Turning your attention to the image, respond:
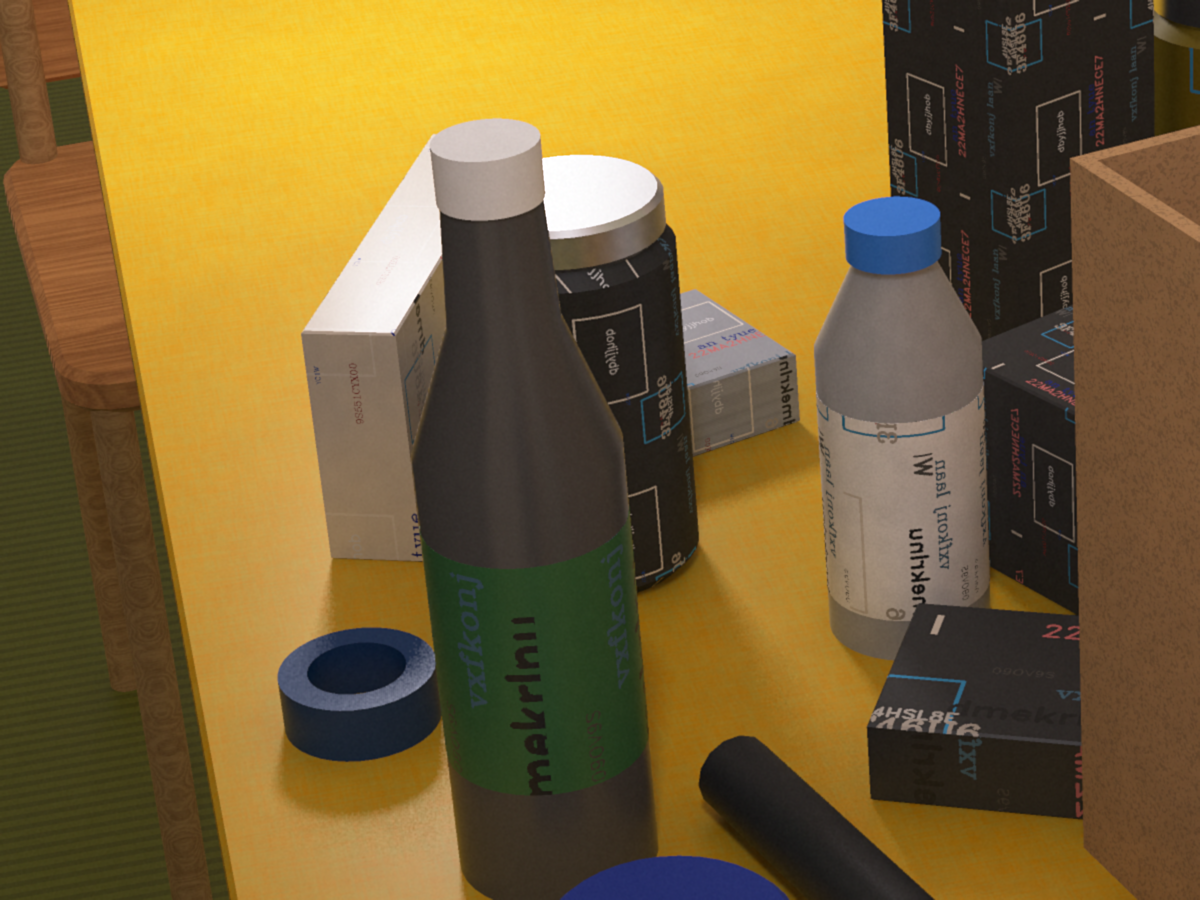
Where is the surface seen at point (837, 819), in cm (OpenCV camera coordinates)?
(6.9, 10.7, 99.5)

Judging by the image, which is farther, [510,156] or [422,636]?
[422,636]

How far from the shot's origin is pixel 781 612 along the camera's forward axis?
3.774 feet

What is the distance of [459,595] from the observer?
3.175ft

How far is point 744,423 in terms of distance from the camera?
4.129 feet

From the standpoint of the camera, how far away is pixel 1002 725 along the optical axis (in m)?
1.027

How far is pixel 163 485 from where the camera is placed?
126.8 cm

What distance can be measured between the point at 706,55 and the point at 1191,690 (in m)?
0.735

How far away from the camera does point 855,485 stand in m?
1.093

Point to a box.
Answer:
(982, 713)

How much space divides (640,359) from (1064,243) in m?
0.202

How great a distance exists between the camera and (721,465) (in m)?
1.246

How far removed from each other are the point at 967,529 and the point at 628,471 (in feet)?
0.381

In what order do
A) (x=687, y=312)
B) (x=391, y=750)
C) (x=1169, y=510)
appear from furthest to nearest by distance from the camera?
(x=687, y=312), (x=391, y=750), (x=1169, y=510)

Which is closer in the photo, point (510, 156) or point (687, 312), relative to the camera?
point (510, 156)

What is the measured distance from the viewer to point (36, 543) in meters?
3.007

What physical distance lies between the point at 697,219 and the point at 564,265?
34.2cm

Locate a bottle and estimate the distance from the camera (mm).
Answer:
(899,432), 1078 mm

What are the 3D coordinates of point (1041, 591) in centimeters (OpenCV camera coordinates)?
(14.7, 4.7, 114.4)
